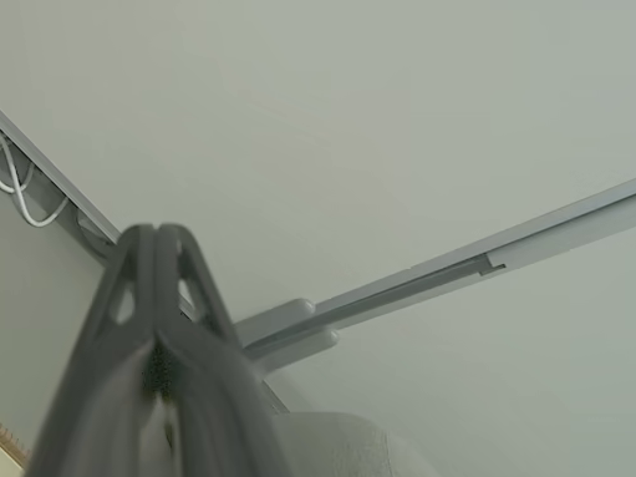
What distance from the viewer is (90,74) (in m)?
0.676

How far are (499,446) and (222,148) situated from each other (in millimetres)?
809

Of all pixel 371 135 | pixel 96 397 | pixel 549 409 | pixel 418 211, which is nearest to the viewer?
pixel 96 397

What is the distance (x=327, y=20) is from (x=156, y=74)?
0.204 meters

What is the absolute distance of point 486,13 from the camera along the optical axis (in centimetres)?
68.7

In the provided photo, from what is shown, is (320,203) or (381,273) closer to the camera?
(320,203)

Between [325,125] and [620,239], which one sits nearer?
[325,125]

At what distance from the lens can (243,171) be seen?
79.2 cm

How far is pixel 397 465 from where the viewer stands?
0.679 m

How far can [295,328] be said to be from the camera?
39.84 inches

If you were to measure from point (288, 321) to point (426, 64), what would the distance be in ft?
1.492

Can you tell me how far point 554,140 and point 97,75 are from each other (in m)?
0.554

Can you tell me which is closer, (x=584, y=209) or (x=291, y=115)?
(x=291, y=115)

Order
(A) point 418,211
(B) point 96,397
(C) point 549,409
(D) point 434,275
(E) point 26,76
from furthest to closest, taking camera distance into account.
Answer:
(C) point 549,409 → (D) point 434,275 → (A) point 418,211 → (E) point 26,76 → (B) point 96,397

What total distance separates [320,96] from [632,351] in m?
0.672

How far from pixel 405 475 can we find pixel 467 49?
1.510ft

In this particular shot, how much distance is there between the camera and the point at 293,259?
90.3 cm

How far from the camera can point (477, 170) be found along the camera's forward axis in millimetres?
823

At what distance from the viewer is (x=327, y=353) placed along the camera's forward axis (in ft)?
3.446

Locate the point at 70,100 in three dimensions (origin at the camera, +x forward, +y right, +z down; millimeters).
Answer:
(696, -299, -170)

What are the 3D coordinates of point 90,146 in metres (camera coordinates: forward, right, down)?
(0.742, -0.290, -0.119)

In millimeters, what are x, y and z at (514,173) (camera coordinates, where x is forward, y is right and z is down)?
(831, 240, -83)

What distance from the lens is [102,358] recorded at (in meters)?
0.075
